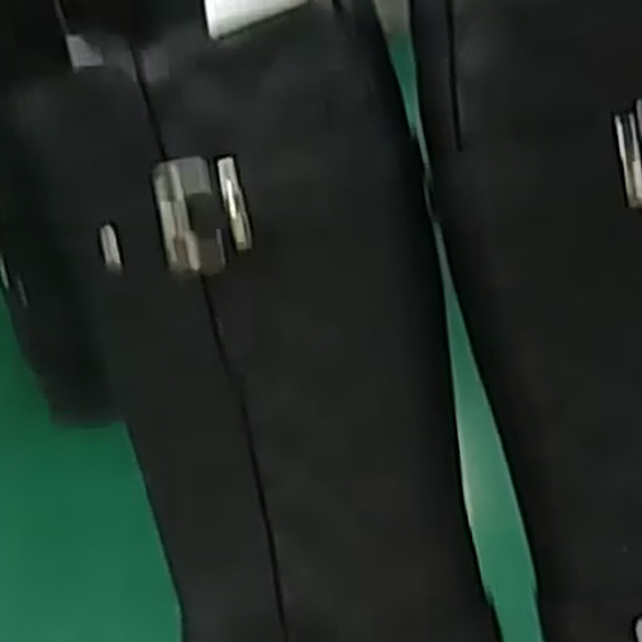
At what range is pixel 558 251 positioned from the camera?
29.2 cm

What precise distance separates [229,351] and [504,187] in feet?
0.30

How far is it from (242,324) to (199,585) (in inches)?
3.29

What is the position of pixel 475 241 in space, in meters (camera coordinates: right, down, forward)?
(0.042, -0.022, 0.298)

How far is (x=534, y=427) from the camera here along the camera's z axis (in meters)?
0.31

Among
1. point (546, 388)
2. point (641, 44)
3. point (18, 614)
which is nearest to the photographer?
point (641, 44)

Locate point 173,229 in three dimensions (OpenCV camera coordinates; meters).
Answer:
(-0.041, -0.026, 0.310)

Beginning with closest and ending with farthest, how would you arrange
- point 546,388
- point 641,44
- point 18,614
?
point 641,44 < point 546,388 < point 18,614

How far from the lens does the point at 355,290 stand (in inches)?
11.96

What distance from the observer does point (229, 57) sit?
30.0cm

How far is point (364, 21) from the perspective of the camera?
0.973 ft

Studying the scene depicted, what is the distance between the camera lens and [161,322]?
1.068 feet

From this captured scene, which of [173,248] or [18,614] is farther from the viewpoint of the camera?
[18,614]

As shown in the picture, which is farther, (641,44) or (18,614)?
(18,614)

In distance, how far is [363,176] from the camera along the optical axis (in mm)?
295

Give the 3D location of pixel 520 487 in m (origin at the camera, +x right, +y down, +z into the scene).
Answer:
(0.058, 0.048, 0.314)

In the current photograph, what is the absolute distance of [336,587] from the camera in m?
0.31

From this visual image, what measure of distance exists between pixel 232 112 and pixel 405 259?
0.06 meters

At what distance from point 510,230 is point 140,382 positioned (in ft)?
0.40

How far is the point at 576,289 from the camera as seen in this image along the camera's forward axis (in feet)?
0.97

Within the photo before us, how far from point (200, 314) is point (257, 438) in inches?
1.54

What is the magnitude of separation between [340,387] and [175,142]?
8.3cm

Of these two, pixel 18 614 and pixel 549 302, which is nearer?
pixel 549 302
